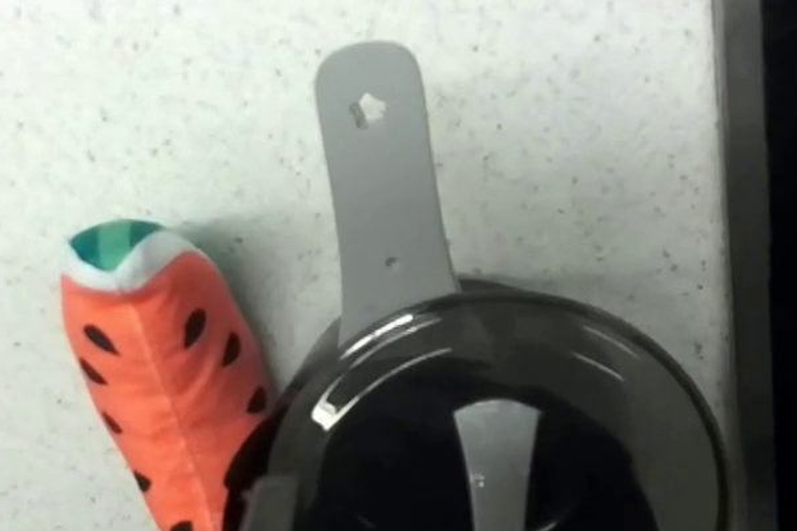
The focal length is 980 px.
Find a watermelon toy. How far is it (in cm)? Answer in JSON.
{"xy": [170, 397], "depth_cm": 26.3}
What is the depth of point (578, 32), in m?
0.26
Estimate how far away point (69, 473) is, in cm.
34.5
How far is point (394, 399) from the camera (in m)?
0.21
